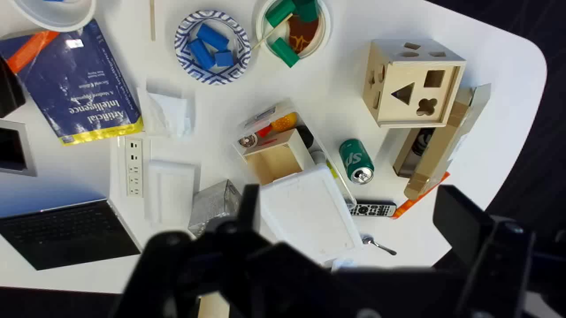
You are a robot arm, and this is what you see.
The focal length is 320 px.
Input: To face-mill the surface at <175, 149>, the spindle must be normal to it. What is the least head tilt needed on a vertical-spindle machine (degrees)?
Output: 0
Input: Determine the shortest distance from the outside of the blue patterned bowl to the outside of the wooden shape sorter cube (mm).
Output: 255
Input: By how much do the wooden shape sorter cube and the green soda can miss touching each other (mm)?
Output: 112
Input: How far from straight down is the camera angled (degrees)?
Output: 35
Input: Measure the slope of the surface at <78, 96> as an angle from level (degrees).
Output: 1
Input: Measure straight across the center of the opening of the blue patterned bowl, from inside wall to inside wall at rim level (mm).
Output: 133
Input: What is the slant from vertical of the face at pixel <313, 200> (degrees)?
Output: 90
